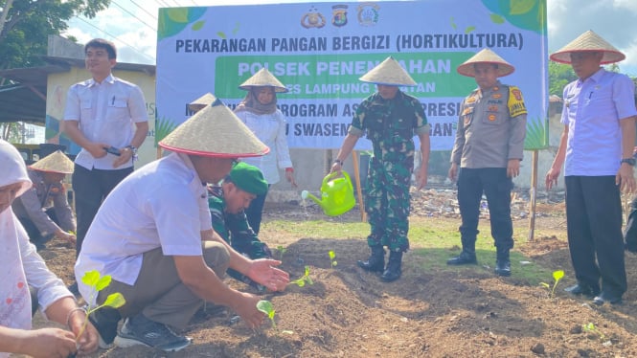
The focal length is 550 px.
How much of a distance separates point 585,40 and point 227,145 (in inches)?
118

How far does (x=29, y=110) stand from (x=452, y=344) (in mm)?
17981

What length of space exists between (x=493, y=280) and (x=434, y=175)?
22.0 meters

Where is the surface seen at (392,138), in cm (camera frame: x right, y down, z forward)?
(65, -36, 487)

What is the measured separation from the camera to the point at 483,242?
7066 millimetres

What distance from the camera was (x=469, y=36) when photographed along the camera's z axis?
7344mm

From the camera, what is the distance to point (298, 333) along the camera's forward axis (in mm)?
2986

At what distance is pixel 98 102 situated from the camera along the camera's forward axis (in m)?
4.50

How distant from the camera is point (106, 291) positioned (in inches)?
102

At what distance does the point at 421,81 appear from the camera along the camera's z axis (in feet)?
24.6

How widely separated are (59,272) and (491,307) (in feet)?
11.7

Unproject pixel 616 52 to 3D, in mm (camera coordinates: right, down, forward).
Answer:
(2153, -917, 3971)

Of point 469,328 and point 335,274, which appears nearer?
point 469,328

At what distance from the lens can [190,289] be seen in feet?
8.71

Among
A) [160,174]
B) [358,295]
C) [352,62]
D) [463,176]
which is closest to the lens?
[160,174]

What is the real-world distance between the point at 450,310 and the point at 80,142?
307cm

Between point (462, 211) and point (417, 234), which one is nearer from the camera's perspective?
point (462, 211)

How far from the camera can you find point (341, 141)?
7.83m

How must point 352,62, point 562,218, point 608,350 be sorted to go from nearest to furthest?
point 608,350
point 352,62
point 562,218

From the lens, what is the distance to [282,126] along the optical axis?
5570mm

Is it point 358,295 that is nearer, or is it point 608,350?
point 608,350

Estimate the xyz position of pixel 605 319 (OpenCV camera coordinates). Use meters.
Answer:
(1.84, 0.90, 3.52)

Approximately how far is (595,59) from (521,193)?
13.6 metres
